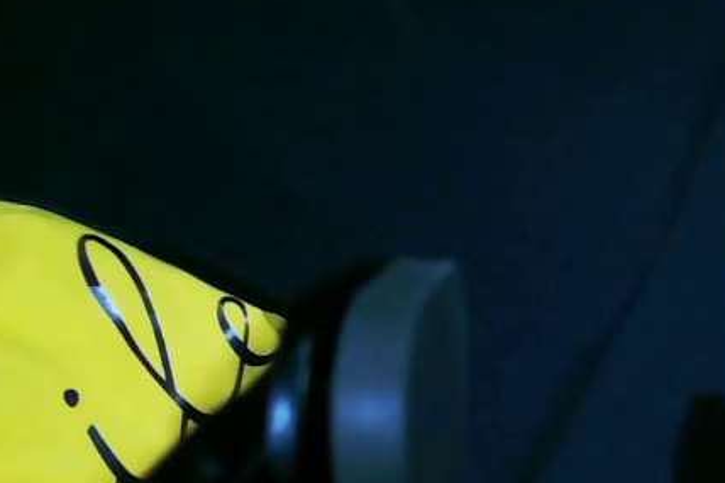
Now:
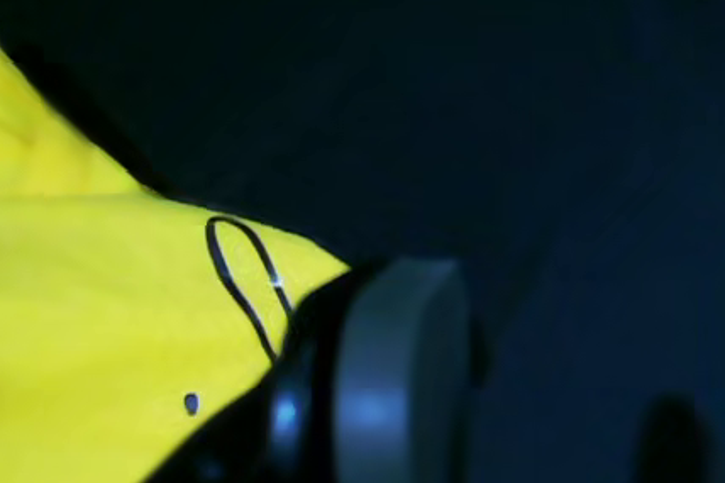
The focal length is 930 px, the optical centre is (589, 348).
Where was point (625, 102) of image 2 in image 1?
[400, 76]
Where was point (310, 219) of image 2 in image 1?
[132, 230]
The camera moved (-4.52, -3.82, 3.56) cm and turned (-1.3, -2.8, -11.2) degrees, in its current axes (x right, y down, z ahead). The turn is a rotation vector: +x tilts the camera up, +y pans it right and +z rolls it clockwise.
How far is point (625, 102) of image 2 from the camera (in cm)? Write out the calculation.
Same point in image 1: (400, 76)
Lens distortion: small
Corrected for the turn = (400, 76) rotated by (1.3, 2.8, 11.2) degrees = (504, 28)
Shift in x = 504 - 625 = -121 px
Pixels from centre = 504 - 589 = -85 px
Depth = (focal length * move right - pixels from centre * move ahead) / shift = (930 * (-4.52) - (-85) * 3.56) / (-121) = (-4203.6 - (-302.6)) / (-121) = -3901 / (-121) = 32.2 cm
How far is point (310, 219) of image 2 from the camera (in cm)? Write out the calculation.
Same point in image 1: (132, 230)
Lens distortion: small
Corrected for the turn = (132, 230) rotated by (1.3, 2.8, 11.2) degrees = (218, 131)
Shift in x = 218 - 310 = -92 px
Pixels from centre = 218 - 589 = -371 px
Depth = (focal length * move right - pixels from centre * move ahead) / shift = (930 * (-4.52) - (-371) * 3.56) / (-92) = (-4203.6 - (-1320.76)) / (-92) = -2882.84 / (-92) = 31.3 cm
